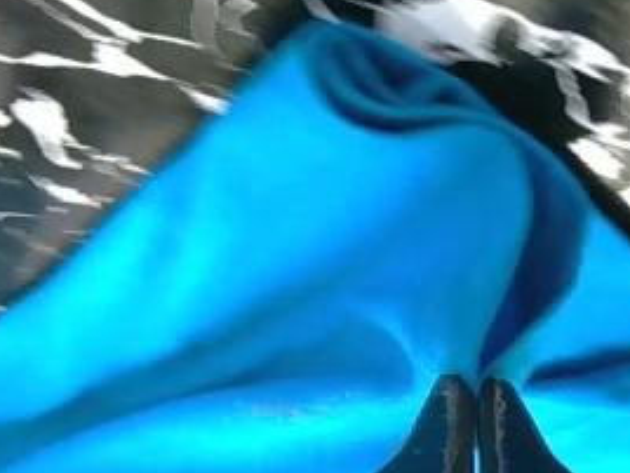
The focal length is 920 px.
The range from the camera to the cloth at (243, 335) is 25.5 centimetres.
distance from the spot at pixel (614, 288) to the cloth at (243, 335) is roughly 10.5 centimetres
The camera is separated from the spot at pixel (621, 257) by 18.6 centimetres.
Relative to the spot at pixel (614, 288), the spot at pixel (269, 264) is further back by 3.6 centimetres.
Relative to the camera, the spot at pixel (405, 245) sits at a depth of 20.7 centimetres.
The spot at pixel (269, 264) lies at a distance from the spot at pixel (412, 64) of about 7.7 centimetres.
